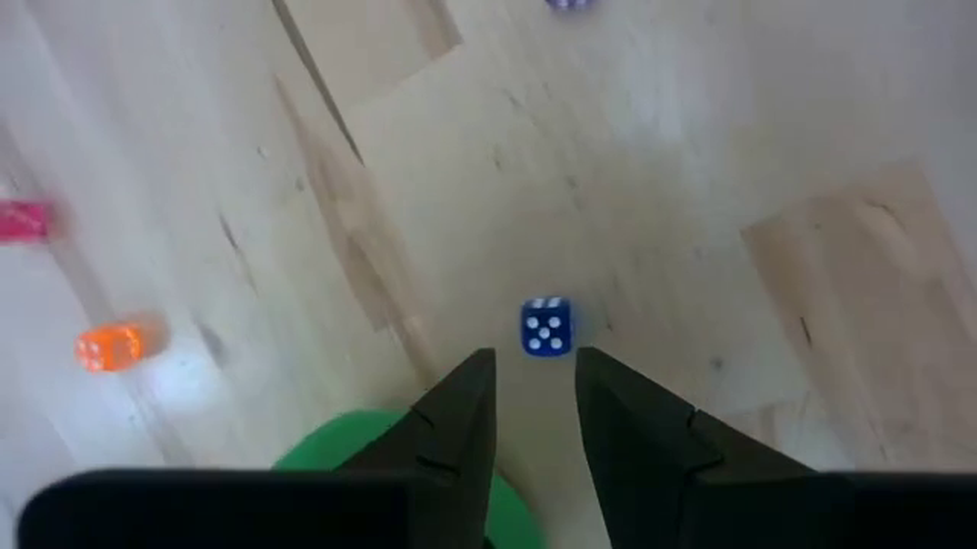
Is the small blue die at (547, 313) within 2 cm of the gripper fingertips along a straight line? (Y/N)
N
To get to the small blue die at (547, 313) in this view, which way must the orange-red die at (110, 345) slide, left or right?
right
